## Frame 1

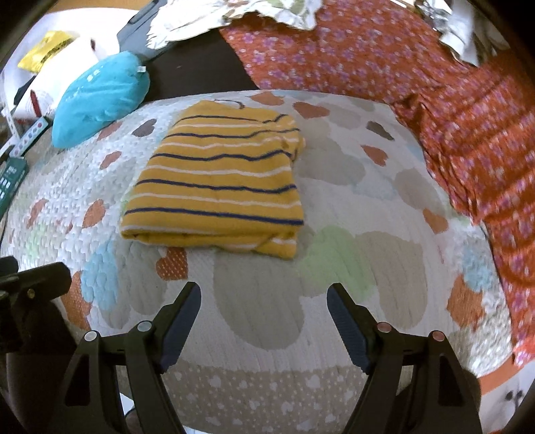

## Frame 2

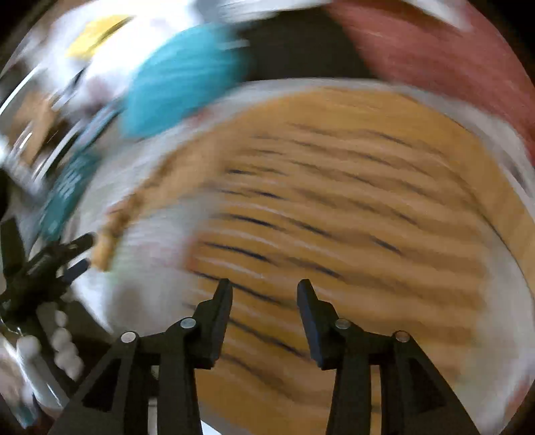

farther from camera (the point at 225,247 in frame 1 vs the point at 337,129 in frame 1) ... point at 337,129 in frame 1
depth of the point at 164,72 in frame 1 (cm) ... 45.5
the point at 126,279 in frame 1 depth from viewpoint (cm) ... 19.9
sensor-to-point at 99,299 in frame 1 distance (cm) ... 18.3
